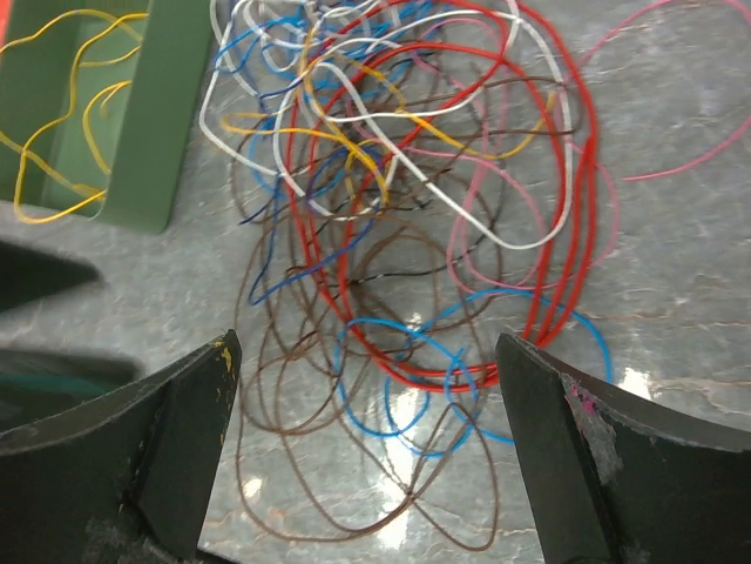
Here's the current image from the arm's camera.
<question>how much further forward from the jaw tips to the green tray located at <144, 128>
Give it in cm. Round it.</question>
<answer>22 cm in the pointing direction.</answer>
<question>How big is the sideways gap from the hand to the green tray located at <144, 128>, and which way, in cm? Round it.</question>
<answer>Approximately 16 cm left.</answer>
